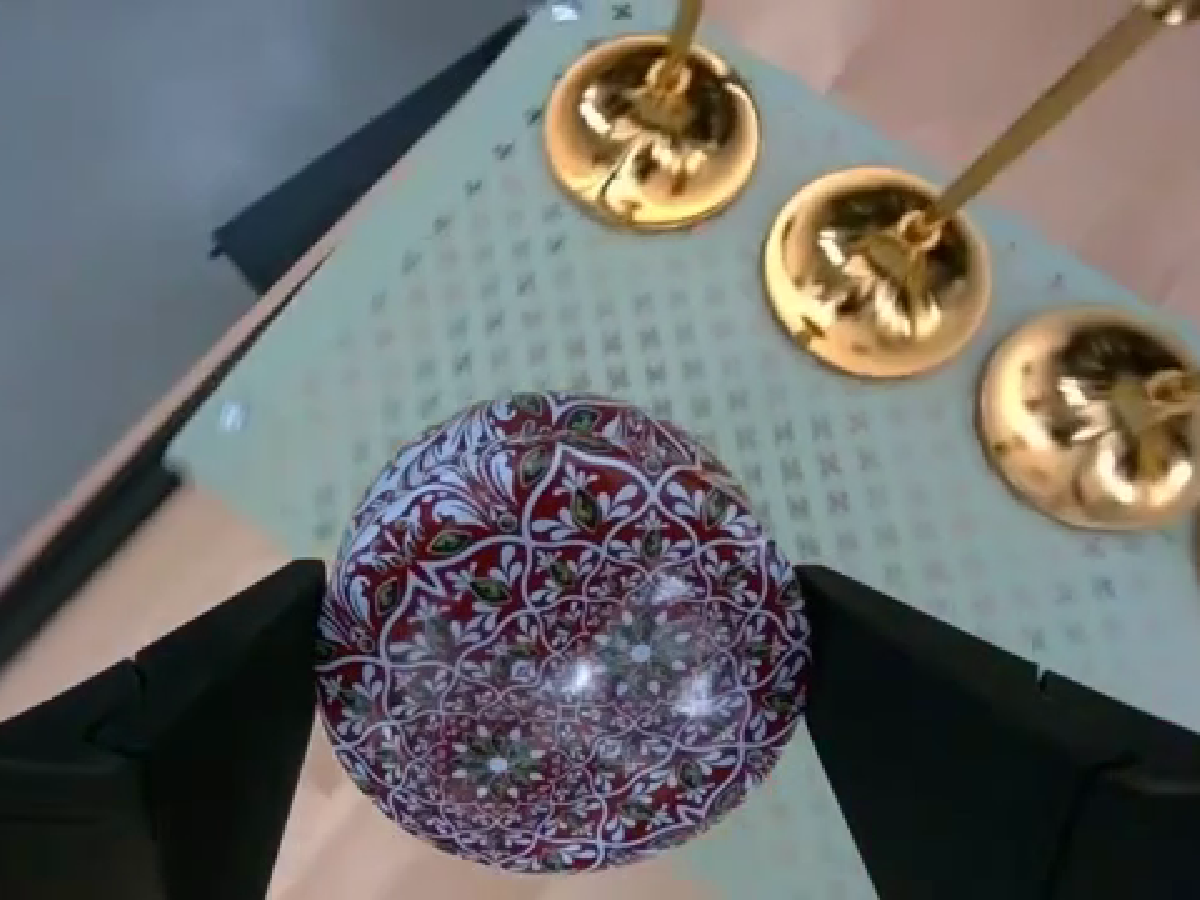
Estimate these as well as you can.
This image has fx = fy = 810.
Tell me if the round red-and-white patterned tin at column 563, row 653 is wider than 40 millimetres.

Yes.

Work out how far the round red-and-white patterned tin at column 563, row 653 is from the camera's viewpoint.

9.8 centimetres.

